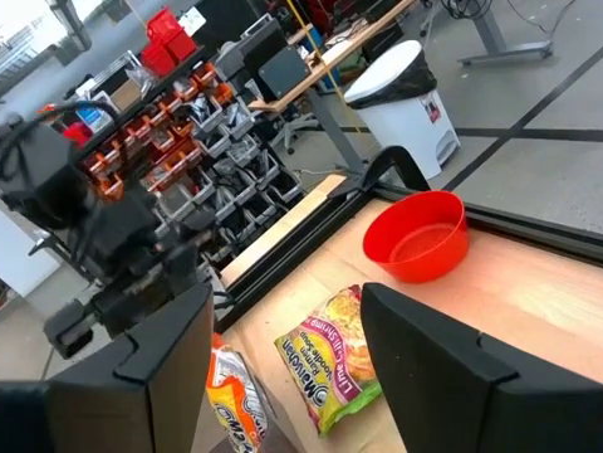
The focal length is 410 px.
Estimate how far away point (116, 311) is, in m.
0.333
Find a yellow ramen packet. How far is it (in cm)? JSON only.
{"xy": [324, 346], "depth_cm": 41.5}
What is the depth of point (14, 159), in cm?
31.7
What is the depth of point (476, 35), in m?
3.199
